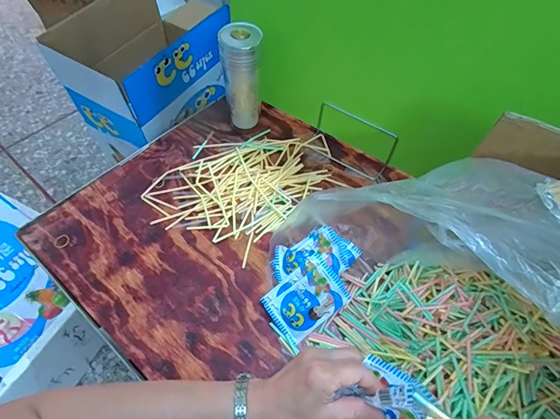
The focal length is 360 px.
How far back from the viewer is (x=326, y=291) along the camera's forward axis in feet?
1.634

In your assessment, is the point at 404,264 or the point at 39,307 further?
the point at 39,307

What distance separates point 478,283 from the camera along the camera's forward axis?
19.00 inches

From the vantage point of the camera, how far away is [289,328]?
49.2 centimetres

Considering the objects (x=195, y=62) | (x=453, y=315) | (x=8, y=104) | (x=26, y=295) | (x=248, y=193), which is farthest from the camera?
(x=8, y=104)

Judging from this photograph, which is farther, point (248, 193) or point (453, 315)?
point (248, 193)

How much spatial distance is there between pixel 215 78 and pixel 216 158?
27.2 cm

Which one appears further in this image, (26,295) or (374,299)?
(26,295)

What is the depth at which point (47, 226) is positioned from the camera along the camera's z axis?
1.913ft

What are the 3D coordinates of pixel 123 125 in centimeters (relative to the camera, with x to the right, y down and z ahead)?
(-34.0, -18.4, 78.9)

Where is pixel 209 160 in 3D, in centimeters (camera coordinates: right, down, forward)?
(-12.8, -8.9, 65.4)

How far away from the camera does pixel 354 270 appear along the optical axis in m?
0.552

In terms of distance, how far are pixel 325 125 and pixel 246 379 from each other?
473mm

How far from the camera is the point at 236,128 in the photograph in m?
0.704

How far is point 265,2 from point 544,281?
2.036 feet

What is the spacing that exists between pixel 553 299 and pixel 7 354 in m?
1.068

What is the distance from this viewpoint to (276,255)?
544 millimetres

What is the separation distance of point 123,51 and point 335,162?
568mm

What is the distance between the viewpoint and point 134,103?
653mm

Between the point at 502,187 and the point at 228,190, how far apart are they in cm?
40.2

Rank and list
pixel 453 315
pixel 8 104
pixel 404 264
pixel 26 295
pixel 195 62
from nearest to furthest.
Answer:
1. pixel 453 315
2. pixel 404 264
3. pixel 195 62
4. pixel 26 295
5. pixel 8 104

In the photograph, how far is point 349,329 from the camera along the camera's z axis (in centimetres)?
49.7

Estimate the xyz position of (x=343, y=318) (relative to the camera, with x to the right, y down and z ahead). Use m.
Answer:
(0.089, 0.152, 0.507)
